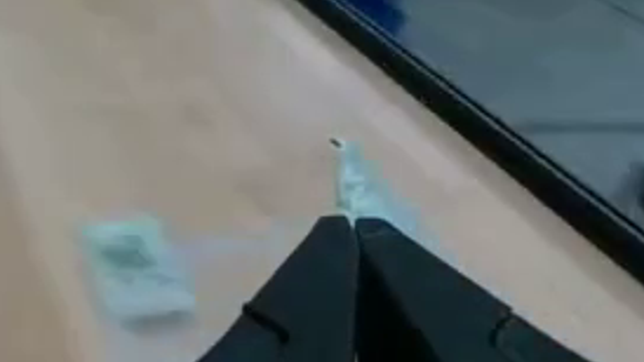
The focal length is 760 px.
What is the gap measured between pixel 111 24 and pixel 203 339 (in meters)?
0.312

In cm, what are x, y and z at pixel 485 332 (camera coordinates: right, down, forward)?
(1.5, 1.4, 7.2)

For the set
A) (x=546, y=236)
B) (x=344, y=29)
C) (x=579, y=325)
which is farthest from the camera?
(x=344, y=29)

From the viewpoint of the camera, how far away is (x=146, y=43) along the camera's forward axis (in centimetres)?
52.5

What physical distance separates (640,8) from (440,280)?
18.405ft

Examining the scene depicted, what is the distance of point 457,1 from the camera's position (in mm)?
4440

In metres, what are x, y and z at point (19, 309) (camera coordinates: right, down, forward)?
(-0.112, 0.047, 0.279)

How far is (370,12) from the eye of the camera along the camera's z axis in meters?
3.164

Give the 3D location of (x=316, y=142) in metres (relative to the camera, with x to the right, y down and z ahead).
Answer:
(-0.004, -0.025, 0.469)

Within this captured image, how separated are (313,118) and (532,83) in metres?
3.224

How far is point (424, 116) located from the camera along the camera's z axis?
559 mm

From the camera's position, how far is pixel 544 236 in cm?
45.0

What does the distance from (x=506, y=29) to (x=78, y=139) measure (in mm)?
4098

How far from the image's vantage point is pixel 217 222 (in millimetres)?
365

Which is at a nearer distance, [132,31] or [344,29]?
[132,31]

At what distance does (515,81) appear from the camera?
351.0cm

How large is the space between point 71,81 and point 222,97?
9.5 centimetres

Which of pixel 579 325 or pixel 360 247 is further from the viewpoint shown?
pixel 579 325

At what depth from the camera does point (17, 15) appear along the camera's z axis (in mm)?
500

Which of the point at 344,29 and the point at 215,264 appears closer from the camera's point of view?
the point at 215,264

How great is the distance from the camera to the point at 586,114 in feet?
11.035

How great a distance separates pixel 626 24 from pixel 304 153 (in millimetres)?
5172

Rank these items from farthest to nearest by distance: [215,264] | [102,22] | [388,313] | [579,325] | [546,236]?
[102,22]
[546,236]
[579,325]
[215,264]
[388,313]
